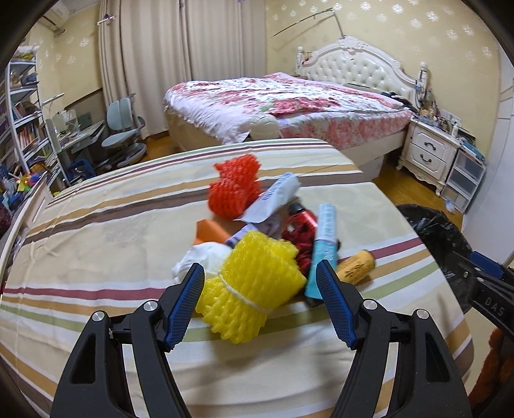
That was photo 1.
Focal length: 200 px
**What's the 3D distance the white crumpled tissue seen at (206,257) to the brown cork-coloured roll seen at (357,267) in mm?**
121 mm

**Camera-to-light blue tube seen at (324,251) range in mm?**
149 mm

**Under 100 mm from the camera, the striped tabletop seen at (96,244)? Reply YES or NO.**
NO

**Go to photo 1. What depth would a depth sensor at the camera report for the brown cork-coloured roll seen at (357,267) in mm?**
146 mm

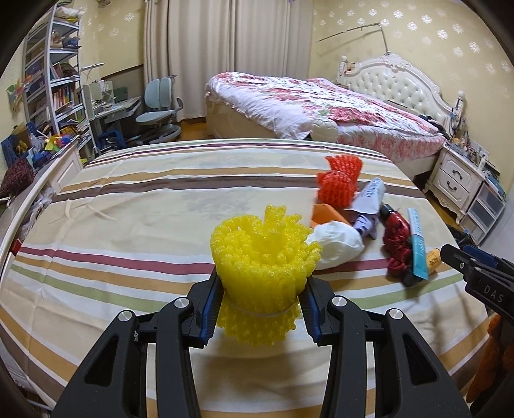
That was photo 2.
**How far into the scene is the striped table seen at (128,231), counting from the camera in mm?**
195 mm

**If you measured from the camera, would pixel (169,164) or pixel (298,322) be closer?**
pixel (298,322)

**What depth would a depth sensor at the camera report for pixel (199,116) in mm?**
2441 mm

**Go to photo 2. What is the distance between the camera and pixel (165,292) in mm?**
146 mm

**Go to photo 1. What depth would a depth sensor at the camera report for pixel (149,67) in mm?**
1686 mm

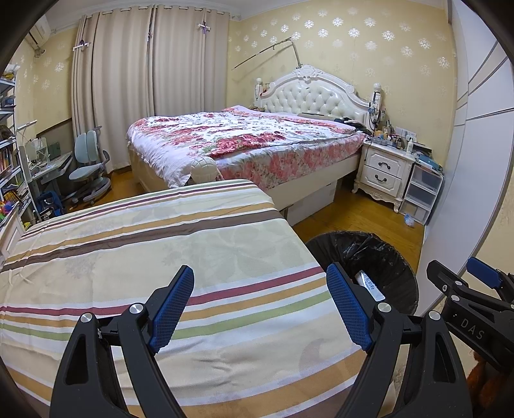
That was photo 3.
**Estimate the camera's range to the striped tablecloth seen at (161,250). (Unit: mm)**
269 mm

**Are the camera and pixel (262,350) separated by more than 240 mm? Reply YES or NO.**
NO

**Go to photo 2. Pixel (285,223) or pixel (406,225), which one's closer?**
pixel (285,223)

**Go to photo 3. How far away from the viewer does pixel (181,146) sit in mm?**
774 mm

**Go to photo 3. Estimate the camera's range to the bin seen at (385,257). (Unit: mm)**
384 mm

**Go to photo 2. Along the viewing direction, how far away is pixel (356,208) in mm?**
207 mm

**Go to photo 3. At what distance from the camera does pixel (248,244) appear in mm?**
292 mm

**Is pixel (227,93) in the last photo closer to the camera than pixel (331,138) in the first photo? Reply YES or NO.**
NO

